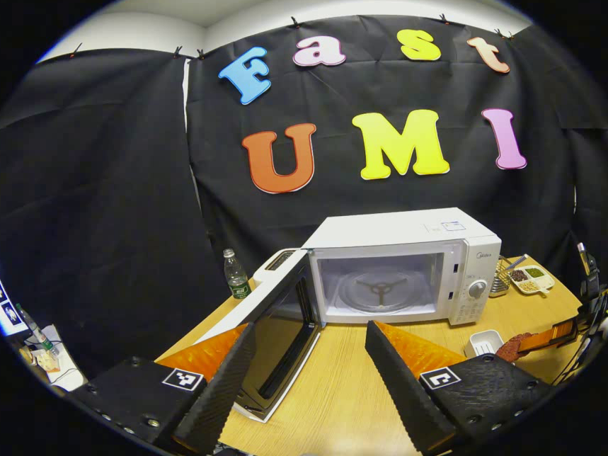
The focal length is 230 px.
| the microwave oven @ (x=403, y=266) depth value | 61 centimeters |
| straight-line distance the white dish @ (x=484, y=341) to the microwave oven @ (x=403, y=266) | 35 centimeters |
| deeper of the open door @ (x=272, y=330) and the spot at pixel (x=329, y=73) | the spot at pixel (x=329, y=73) |
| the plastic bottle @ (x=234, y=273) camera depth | 58 centimeters |
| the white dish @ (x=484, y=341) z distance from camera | 29 centimeters |
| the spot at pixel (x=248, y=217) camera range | 89 centimeters |
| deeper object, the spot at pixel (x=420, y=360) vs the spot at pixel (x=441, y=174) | the spot at pixel (x=441, y=174) |
